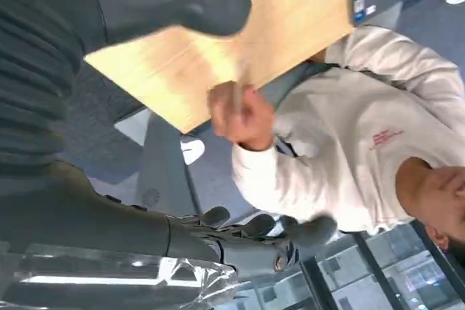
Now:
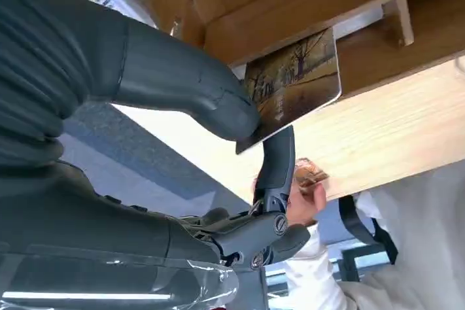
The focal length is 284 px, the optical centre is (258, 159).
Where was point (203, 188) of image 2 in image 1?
[129, 168]
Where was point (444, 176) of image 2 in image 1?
[329, 76]
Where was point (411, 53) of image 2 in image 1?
out of view
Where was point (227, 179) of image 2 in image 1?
[128, 83]
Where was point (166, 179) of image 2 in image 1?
[85, 165]
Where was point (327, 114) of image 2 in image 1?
out of view
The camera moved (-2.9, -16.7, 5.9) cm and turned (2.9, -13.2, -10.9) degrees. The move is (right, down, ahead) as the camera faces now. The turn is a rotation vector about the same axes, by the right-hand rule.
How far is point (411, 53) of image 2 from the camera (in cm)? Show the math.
Match in image 1: out of view, so can't triangulate
Depth ≈ 13.5 cm
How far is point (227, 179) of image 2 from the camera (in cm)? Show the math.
Match in image 1: (128, 83)
Lens distortion: small
Corrected for the turn = (128, 83) rotated by (-2.9, 13.2, 10.9) degrees = (215, 87)
Shift in y = 87 − 179 = -92 px
Pixels from centre = 87 − 159 = -72 px
Depth = (focal length × move down − pixels from centre × move ahead) ÷ shift = (284 × (-16.7) − (-72) × 5.9) ÷ (-92) = (-4742.8 − (-424.8)) ÷ (-92) = -4318 ÷ (-92) = 46.9 cm
